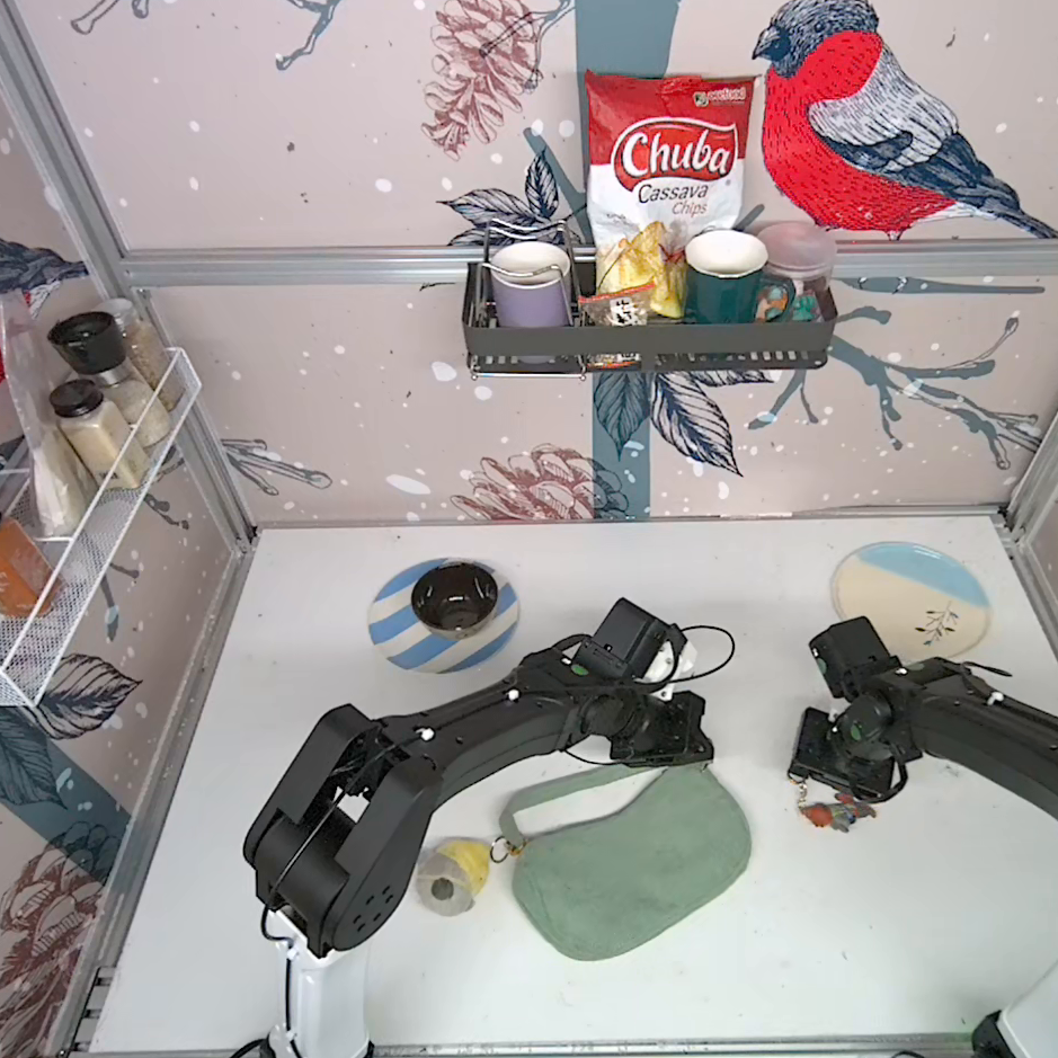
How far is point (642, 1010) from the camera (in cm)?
80.4
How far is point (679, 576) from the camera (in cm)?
118.0
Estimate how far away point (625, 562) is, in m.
1.19
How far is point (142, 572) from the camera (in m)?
1.02
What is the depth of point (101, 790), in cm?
93.4
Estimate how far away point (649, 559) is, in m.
1.20
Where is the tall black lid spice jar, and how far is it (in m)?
(96, 346), 0.794 m
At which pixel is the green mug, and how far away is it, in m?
(729, 277), 0.812 m
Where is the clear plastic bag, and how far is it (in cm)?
(29, 311), 84.0 cm
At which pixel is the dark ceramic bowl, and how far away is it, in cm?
(437, 590), 107.4 cm
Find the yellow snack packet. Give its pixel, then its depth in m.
(654, 255), 0.845 m
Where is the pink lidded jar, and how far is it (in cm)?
(800, 255), 85.9 cm
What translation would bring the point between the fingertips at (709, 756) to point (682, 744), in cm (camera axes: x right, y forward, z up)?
-4.1, -10.0, 3.2
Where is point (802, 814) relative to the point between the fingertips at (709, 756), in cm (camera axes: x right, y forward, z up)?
11.1, 3.6, -7.2
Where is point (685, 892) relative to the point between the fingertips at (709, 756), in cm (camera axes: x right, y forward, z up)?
-2.8, -1.9, -14.1
